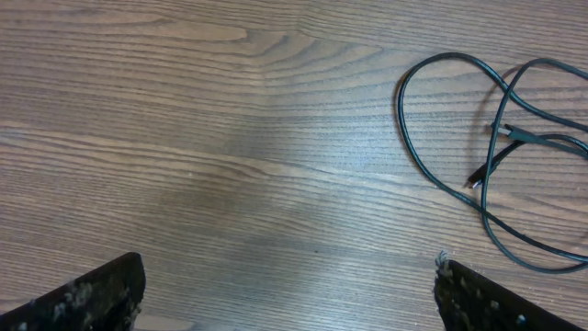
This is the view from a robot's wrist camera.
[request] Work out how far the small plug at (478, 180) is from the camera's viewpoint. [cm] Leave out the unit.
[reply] 28.0
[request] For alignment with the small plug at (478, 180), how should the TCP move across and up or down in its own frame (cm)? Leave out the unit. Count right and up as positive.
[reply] [17.4, -6.4]
